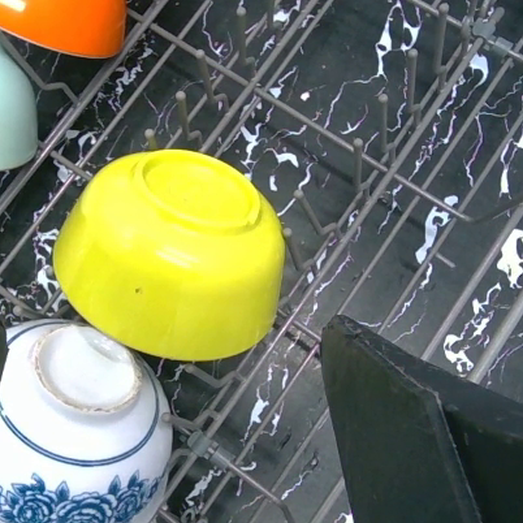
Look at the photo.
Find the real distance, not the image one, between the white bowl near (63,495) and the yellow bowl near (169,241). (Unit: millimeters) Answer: 106 millimeters
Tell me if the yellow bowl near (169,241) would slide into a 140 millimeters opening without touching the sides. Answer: yes
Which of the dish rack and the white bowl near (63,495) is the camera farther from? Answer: the dish rack
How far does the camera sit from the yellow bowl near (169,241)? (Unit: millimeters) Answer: 228 millimeters
